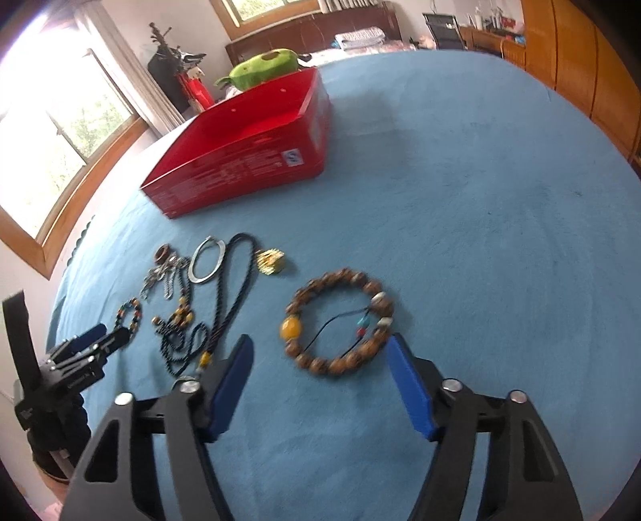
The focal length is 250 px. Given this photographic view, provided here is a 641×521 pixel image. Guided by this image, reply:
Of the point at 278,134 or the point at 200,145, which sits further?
the point at 200,145

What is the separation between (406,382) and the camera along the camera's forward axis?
85mm

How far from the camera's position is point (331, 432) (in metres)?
0.13

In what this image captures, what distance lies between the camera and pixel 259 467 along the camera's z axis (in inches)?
5.02

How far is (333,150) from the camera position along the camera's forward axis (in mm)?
258

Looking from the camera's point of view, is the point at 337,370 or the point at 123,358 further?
the point at 123,358

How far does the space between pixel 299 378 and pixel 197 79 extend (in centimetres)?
262.0

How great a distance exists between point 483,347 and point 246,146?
10.28 inches

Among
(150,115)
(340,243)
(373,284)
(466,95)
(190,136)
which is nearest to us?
(373,284)

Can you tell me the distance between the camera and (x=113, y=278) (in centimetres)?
29.7

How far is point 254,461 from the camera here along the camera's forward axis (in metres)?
0.13

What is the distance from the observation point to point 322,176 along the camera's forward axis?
9.47 inches

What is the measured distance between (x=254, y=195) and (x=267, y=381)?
0.20 m

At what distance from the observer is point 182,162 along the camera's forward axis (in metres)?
0.34

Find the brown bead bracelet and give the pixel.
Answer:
[339, 323]

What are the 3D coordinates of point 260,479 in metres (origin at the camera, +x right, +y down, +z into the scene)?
(-0.042, 0.144, 0.122)

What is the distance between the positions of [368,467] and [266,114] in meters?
0.50

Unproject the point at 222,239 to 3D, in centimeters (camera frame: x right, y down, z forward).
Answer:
(-10.1, -3.5, 24.1)
